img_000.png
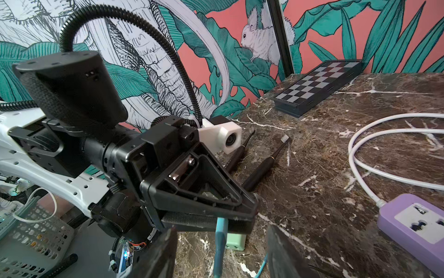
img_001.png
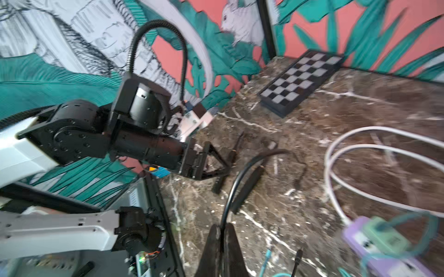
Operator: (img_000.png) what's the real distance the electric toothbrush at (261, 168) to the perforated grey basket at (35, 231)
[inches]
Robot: That's roughly 26.8 in.
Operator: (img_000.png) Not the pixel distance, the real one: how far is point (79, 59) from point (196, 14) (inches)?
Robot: That's roughly 21.9 in.
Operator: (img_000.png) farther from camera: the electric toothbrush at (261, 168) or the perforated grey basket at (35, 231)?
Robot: The perforated grey basket is more distant.
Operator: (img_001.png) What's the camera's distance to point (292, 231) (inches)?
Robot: That's 12.8 in.
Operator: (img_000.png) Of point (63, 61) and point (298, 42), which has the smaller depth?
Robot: Point (63, 61) is nearer the lens.
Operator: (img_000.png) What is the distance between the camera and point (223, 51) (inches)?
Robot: It's about 24.5 in away.
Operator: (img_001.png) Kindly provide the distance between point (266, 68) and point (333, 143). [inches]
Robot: That's roughly 16.7 in.
